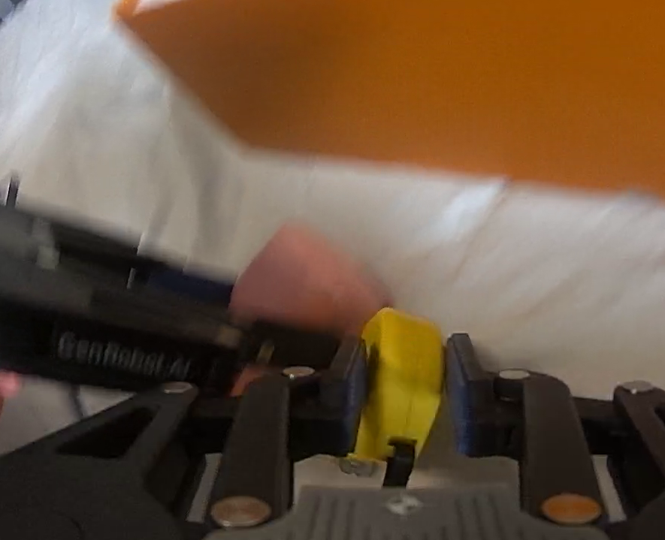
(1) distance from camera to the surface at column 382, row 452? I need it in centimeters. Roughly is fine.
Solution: Roughly 13 cm from the viewpoint.
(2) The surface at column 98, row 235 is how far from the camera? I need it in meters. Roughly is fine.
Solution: It's about 0.20 m away.
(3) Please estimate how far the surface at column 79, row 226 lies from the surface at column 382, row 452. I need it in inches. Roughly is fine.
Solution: Best guess: 6 in.
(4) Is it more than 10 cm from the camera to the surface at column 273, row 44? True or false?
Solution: True.
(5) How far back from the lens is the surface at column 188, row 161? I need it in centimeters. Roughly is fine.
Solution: Looks like 34 cm.
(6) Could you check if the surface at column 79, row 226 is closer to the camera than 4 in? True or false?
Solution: False.
